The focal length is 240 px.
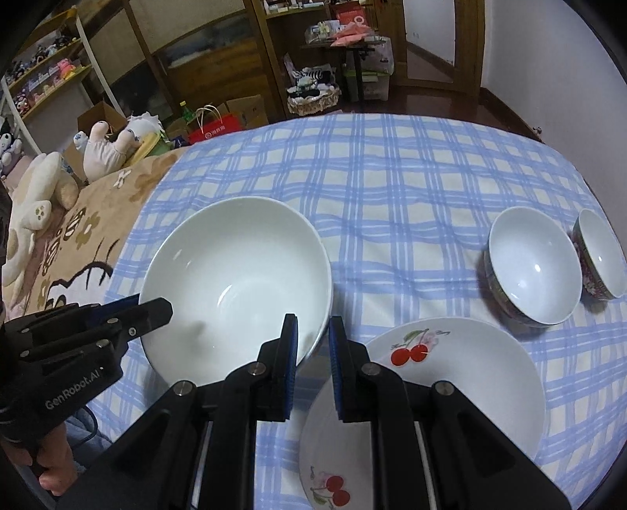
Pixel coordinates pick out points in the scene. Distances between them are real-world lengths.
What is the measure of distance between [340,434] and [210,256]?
167 millimetres

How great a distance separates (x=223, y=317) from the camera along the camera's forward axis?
0.591 ft

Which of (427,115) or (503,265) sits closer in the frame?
(503,265)

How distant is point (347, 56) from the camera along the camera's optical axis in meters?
1.065

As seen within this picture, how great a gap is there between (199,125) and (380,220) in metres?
1.012

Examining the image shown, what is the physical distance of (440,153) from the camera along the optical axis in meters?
0.283

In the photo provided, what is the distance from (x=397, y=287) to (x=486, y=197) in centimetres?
17.2

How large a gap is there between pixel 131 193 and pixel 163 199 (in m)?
0.177

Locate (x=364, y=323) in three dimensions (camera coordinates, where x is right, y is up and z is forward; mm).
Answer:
(43, -52, 194)

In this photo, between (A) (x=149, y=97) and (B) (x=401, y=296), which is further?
(A) (x=149, y=97)

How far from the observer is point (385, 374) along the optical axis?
0.242 feet

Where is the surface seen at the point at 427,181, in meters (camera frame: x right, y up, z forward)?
(0.140, 0.097, 0.261)

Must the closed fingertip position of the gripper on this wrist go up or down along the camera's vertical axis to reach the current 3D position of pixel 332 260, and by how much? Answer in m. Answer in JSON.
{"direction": "up", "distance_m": 0.037}

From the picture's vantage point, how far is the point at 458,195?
241mm

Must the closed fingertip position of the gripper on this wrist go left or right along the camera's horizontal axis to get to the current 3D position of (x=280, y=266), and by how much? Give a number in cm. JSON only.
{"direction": "left", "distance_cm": 2.5}

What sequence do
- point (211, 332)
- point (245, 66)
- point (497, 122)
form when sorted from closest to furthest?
point (211, 332)
point (245, 66)
point (497, 122)

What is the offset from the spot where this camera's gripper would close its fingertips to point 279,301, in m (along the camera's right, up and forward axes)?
(-0.026, 0.006, 0.048)

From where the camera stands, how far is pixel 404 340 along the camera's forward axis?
15.6 centimetres

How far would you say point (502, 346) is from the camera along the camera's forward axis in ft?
0.421

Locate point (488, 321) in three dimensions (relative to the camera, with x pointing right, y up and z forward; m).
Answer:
(0.150, -0.052, 0.162)

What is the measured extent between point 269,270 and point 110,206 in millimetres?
546

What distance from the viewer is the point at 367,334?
0.189 m

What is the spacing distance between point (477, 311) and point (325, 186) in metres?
0.218

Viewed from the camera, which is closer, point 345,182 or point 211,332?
point 211,332

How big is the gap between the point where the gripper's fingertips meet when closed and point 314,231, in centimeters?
5.4

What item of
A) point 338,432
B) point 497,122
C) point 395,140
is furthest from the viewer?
point 497,122

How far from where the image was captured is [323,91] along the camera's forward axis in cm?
102.6
